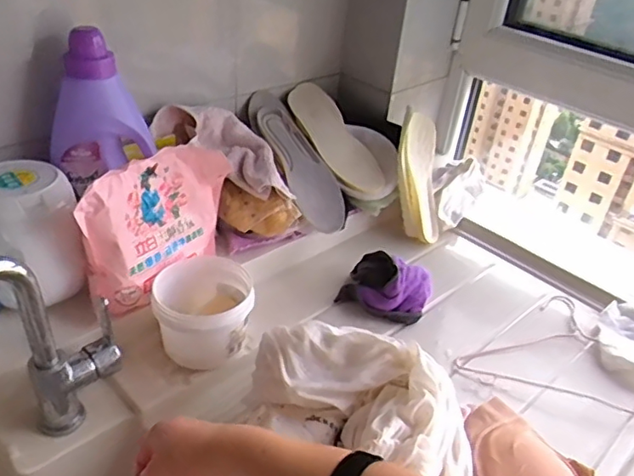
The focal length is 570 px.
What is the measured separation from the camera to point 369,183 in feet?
3.268

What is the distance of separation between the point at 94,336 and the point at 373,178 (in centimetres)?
53.3

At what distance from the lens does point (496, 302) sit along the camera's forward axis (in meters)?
1.117

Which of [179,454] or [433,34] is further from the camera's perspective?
[433,34]

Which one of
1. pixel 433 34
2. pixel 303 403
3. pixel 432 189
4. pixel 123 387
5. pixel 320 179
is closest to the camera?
pixel 303 403

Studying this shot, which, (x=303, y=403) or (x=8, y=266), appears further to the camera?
(x=303, y=403)

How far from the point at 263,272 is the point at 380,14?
52.9cm

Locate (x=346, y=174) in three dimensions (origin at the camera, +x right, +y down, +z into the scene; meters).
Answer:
(0.052, -0.113, 1.014)

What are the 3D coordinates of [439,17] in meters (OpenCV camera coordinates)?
(0.246, -0.442, 1.137)

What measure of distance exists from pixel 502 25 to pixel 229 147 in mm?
581

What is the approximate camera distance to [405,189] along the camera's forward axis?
1.014 m

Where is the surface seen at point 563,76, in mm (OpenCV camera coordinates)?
(424, -279, 978)

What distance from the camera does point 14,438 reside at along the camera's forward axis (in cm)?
63.6

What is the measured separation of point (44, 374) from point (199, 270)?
241 mm

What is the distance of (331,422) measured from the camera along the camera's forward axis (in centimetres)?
60.3

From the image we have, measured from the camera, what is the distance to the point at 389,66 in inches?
42.89

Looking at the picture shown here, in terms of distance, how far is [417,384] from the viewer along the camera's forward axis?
570mm

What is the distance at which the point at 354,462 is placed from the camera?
42.1 centimetres

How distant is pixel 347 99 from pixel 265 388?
0.686 metres

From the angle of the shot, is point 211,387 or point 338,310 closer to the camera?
point 211,387

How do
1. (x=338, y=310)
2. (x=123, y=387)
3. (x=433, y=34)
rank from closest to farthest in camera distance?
(x=123, y=387), (x=338, y=310), (x=433, y=34)

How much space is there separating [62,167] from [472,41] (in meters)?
0.794

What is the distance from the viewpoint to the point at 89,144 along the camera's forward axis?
2.404ft
